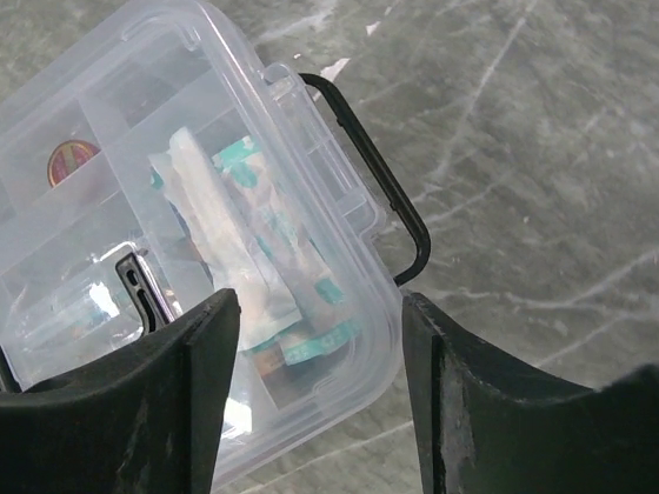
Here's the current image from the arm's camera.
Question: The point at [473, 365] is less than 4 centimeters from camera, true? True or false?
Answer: false

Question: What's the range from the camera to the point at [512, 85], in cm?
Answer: 26.5

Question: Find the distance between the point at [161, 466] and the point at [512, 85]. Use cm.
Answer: 26.3

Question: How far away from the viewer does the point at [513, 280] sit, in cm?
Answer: 25.8

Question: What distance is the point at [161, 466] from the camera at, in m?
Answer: 0.086

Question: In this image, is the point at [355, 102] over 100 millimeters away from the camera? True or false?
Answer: true

